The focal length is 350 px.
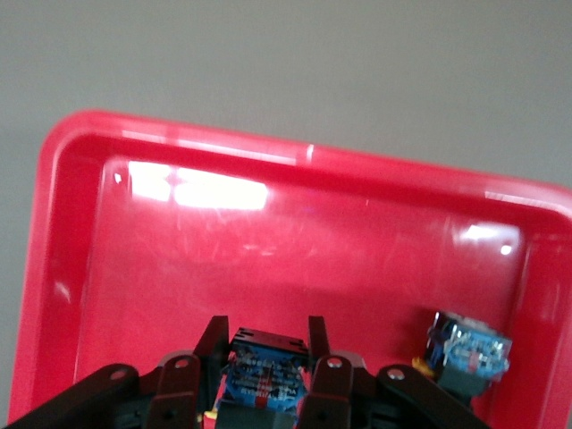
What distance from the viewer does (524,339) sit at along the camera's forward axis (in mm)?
211

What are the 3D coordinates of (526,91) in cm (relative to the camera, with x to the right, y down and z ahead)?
(14.8, -7.9, 21.4)

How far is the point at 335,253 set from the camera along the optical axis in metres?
0.226

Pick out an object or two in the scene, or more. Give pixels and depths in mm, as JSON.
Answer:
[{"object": "button", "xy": [259, 367], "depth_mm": 143}]

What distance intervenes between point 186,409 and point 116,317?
0.181m

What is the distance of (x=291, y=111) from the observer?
0.742ft

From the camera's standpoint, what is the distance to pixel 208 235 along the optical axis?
233 millimetres

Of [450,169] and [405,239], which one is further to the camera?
[405,239]

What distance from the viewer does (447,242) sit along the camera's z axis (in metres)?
0.220

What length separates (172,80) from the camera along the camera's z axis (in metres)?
0.231

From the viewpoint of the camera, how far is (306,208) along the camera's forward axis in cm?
22.6

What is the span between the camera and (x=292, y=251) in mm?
229

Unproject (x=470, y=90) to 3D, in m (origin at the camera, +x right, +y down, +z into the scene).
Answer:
(0.114, -0.080, 0.216)

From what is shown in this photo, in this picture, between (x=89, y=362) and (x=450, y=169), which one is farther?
(x=89, y=362)

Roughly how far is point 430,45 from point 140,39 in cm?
19.0

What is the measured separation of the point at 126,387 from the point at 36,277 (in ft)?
0.507

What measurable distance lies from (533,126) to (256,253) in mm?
193

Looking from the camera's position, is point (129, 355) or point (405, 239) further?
point (129, 355)
